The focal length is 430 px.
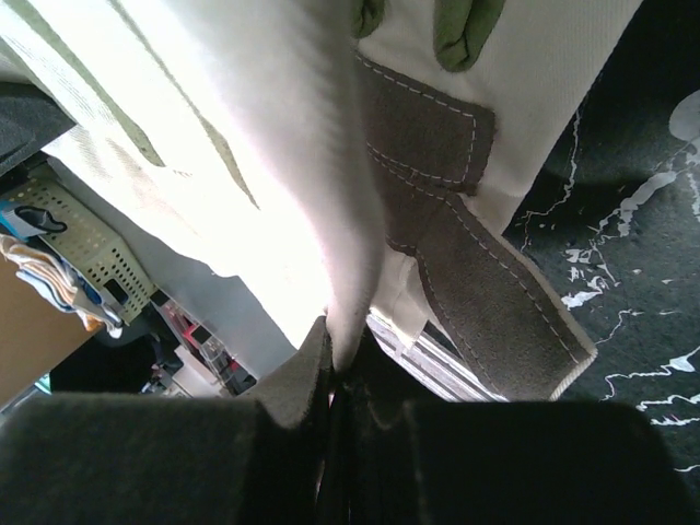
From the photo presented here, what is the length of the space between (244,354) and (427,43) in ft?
2.169

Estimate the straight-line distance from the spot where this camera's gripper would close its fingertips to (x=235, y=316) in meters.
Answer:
0.434

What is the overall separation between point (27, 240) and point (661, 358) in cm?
78.3

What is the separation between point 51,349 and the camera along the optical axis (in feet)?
3.836

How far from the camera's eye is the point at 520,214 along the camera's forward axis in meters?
0.149

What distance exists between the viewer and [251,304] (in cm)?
46.3

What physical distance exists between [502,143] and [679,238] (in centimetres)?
5.7

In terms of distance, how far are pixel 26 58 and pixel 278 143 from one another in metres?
0.081

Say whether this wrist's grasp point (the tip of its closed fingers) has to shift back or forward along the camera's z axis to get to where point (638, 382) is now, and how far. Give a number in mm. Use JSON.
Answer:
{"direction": "forward", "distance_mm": 18}

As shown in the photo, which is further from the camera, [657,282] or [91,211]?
[91,211]

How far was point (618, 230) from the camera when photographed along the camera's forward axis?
0.424ft

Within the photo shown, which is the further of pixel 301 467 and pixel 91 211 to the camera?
pixel 91 211

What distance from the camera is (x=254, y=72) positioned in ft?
0.214

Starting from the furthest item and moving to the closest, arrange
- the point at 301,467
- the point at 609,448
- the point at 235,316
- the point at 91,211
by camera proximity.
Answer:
the point at 91,211 > the point at 235,316 > the point at 301,467 > the point at 609,448

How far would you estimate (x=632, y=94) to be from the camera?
102 mm

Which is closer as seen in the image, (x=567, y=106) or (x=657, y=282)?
(x=567, y=106)

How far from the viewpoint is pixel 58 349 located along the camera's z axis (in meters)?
1.185

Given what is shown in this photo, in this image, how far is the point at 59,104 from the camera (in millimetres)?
115

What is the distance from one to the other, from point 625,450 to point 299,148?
0.062 meters

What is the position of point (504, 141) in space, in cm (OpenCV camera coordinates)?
(4.3, -3.5, 11.8)

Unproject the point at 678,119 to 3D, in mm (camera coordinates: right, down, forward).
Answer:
(77, -35, 100)

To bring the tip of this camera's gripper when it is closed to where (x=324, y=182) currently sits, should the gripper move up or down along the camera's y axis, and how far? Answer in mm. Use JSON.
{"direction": "up", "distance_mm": 35}

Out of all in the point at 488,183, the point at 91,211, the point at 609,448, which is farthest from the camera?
the point at 91,211

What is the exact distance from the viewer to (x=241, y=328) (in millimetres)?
582

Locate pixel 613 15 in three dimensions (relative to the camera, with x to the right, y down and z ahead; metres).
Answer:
(0.058, -0.055, 0.093)

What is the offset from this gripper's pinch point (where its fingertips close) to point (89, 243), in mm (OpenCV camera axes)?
(-411, -57, 523)

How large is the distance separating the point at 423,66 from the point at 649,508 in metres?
0.110
